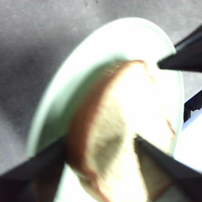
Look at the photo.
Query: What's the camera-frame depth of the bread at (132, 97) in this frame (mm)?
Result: The bread at (132, 97) sits about 130 mm away.
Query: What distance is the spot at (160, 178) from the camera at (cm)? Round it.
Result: That's 9 cm.
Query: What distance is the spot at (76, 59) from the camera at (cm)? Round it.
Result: It's roughly 12 cm from the lens.
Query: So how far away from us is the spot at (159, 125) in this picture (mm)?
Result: The spot at (159, 125) sits about 156 mm away.
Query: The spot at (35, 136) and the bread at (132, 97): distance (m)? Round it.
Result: 0.07 m
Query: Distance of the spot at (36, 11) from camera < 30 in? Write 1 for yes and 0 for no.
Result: 1
